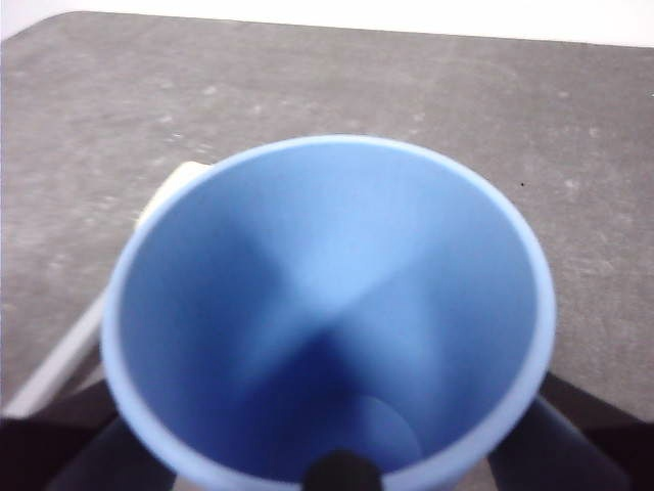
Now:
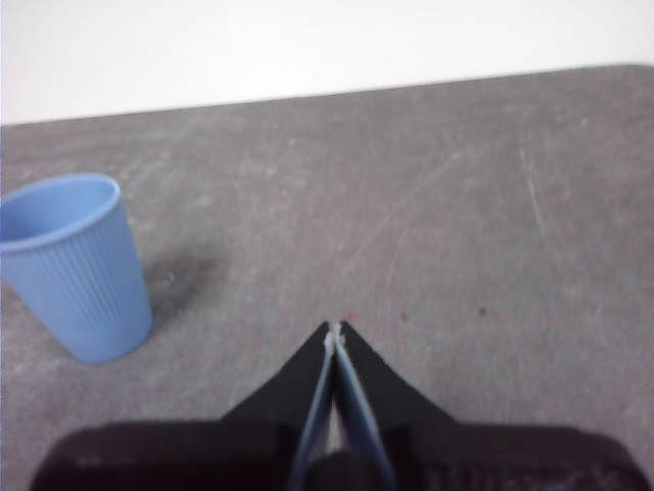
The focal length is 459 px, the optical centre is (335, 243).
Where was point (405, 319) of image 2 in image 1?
out of view
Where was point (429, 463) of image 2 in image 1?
on the gripper
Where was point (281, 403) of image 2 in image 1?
on the gripper
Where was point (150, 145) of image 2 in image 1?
[395, 99]
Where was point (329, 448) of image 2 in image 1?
out of view
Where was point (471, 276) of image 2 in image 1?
out of view
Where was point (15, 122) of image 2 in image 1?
[232, 23]
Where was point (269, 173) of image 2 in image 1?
[569, 192]
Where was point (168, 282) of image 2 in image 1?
hidden
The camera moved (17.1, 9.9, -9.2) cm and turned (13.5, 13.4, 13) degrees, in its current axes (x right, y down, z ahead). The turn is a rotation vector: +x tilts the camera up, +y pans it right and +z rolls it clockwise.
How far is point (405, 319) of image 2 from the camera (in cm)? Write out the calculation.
In image 1: out of view, so can't triangulate
Depth by eye ≈ 30.8 cm
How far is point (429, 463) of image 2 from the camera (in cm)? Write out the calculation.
In image 1: it moves with the camera, so can't triangulate
Depth by eye ≈ 4.3 cm
